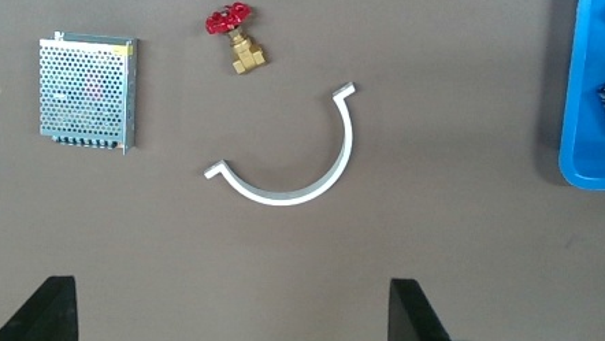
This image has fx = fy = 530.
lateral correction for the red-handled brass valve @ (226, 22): Left.
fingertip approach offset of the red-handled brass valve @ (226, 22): 41.2 centimeters.
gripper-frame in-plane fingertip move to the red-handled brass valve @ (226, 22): Left: 3.2 centimeters, up: 11.6 centimeters.
